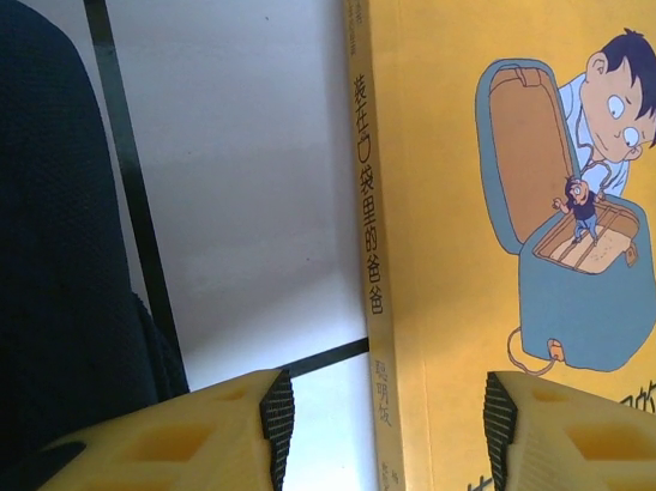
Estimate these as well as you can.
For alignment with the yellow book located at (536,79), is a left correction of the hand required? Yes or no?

No

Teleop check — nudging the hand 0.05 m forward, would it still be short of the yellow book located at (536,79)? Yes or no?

Yes

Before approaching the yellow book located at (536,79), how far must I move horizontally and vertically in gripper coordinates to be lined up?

Right 0.043 m / up 0.048 m

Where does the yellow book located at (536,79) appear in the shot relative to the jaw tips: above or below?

Above

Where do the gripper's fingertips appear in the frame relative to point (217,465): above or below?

Above

